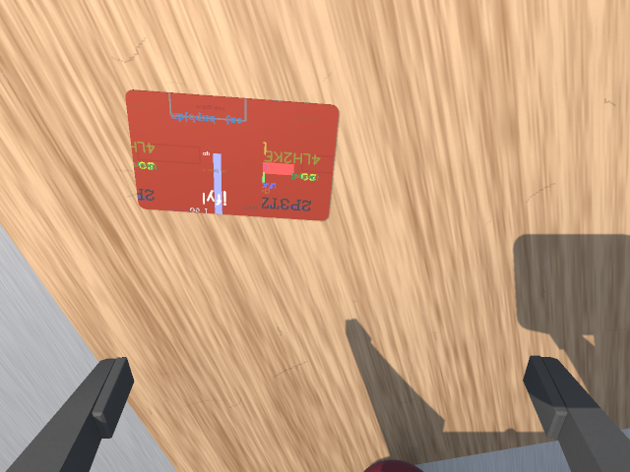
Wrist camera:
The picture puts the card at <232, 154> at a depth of 8.5 inches.
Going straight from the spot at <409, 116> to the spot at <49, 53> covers 5.6 inches.
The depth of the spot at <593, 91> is 7.9 inches.
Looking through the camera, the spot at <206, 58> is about 7.7 inches away.
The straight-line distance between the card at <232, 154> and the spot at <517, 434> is 9.6 inches.
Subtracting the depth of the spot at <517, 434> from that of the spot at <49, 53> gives -4.6 inches.
